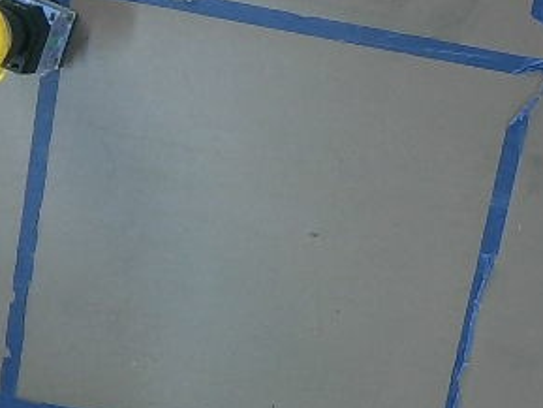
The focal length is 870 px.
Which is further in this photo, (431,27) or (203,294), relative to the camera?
(203,294)

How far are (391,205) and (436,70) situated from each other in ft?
0.245

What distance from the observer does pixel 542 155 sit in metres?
0.435

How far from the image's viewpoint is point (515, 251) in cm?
44.9

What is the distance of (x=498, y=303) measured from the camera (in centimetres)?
45.7

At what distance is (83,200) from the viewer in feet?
1.582

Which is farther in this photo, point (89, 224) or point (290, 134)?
point (89, 224)

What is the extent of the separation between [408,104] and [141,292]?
17.6 centimetres

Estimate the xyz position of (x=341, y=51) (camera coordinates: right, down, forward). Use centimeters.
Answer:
(3.5, -7.7, 44.0)

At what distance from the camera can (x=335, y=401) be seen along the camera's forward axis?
48.5 centimetres

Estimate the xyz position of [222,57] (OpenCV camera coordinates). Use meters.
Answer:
(-0.025, -0.075, 0.451)

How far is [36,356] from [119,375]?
46 mm

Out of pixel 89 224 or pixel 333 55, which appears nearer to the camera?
pixel 333 55

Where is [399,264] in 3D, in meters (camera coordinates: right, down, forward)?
(0.067, 0.032, 0.461)

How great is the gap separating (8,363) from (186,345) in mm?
100

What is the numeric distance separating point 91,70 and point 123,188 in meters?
0.064

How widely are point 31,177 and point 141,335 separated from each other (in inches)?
4.06

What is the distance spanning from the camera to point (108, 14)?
456 millimetres

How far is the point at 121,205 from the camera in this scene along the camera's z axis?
0.479 m

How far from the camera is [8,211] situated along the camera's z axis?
491 mm

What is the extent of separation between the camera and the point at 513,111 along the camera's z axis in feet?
1.418
